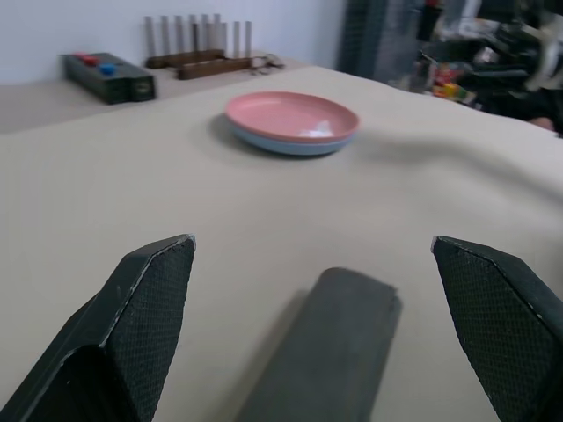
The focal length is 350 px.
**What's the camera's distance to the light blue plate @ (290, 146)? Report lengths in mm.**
approx. 419 mm

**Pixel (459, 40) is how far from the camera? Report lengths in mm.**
approx. 391 mm

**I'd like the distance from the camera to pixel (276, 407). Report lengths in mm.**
approx. 172 mm

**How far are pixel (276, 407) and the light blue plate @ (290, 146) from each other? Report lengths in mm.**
approx. 305 mm

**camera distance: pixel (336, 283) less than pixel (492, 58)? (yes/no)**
yes

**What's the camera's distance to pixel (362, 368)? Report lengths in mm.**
approx. 191 mm

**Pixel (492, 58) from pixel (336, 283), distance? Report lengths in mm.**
approx. 324 mm

